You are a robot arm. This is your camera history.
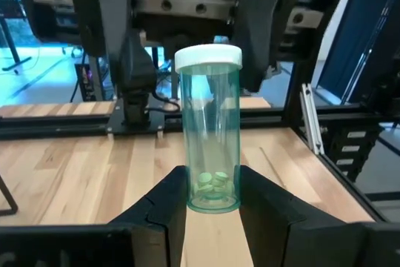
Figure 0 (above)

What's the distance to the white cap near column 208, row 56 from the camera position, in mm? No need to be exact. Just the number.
87

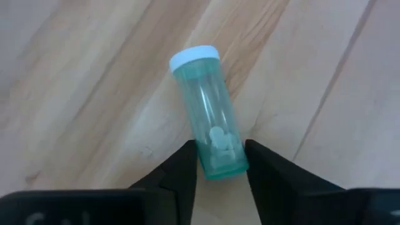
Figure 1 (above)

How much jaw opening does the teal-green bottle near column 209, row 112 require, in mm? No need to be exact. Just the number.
23

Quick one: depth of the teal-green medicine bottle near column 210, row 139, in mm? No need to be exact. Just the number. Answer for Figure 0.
94

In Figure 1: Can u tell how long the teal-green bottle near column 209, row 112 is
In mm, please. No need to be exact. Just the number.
65

